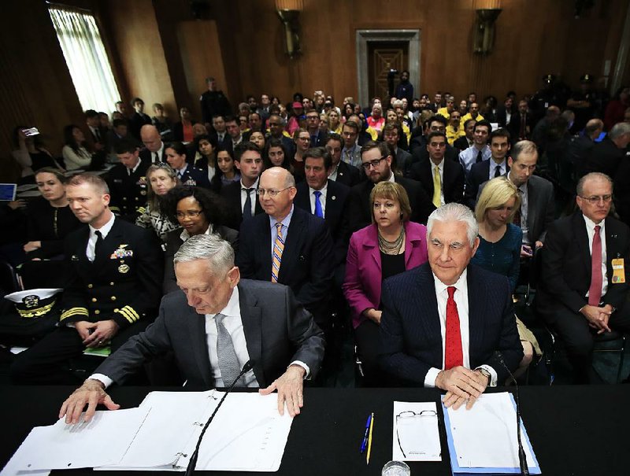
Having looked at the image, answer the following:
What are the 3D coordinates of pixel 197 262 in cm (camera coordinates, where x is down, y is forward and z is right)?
(10, 156, -50)

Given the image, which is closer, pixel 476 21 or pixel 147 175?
pixel 147 175

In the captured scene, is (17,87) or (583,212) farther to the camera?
(17,87)

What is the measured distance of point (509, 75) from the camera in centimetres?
1177

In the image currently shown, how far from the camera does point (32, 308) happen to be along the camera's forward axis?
8.67 feet

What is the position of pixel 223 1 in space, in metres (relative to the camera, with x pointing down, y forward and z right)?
(-7.29, 11.43, -2.83)

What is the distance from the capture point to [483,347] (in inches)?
67.8

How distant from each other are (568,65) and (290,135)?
30.9 ft

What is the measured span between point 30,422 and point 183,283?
0.80 meters

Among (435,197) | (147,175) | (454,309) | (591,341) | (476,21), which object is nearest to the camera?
(454,309)

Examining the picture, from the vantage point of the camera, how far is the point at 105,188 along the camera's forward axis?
272 cm

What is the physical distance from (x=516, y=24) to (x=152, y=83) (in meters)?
10.8

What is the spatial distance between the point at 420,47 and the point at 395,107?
4813 millimetres

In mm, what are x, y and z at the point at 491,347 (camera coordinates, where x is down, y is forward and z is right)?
(516, 1745, 833)

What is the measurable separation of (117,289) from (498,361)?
2.50 m

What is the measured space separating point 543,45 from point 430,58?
336 cm

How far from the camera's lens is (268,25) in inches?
464

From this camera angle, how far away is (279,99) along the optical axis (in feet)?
40.5

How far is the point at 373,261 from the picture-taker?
2.62 meters

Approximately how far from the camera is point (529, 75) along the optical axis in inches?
461

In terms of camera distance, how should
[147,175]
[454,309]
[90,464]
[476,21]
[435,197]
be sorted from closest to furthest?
[90,464]
[454,309]
[147,175]
[435,197]
[476,21]

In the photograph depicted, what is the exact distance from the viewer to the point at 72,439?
138cm

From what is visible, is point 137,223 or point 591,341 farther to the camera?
point 137,223
